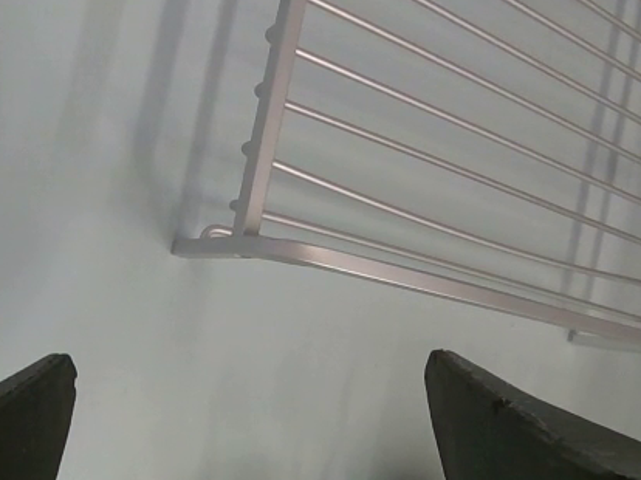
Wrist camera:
- Is it a move to the right to line the TCP up with the rack at pixel (541, 64)? Yes or no?
- yes
- Estimate depth: the rack at pixel (541, 64). (Unit: centimeters)
- 37.7 centimetres
